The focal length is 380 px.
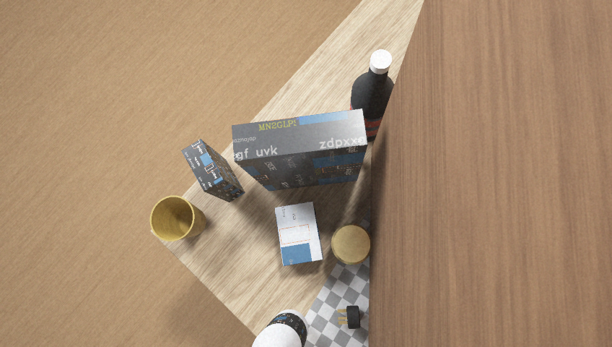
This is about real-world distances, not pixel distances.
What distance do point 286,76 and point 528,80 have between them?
1443 millimetres

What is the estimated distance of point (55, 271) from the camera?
5.069ft

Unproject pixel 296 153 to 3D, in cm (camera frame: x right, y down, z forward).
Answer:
(-1.3, -2.8, 54.0)

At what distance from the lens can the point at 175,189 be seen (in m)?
1.57

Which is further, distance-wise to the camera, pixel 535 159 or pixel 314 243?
pixel 314 243

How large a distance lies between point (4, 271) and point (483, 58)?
194.4 centimetres

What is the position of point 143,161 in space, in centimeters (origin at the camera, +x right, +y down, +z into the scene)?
(-68.8, -5.0, 160.7)

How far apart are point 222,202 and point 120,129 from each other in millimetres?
1056

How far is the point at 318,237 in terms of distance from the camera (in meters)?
0.73

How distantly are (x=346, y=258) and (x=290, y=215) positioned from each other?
0.459ft

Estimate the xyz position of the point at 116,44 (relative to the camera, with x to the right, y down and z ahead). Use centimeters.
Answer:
(-86.1, -58.5, 172.7)

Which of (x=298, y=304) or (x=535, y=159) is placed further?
(x=298, y=304)

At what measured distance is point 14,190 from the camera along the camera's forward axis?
5.341ft

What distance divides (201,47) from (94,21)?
541 millimetres

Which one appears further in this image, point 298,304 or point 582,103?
point 298,304

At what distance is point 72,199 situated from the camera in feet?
5.25

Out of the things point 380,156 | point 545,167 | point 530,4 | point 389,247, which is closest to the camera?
point 545,167

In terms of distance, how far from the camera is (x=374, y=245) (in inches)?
27.34

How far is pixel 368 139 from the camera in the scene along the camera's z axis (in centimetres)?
81.3

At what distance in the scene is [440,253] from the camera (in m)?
0.25

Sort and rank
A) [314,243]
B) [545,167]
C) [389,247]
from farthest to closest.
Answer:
[314,243] → [389,247] → [545,167]

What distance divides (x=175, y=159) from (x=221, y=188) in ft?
3.20

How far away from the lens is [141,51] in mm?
1710
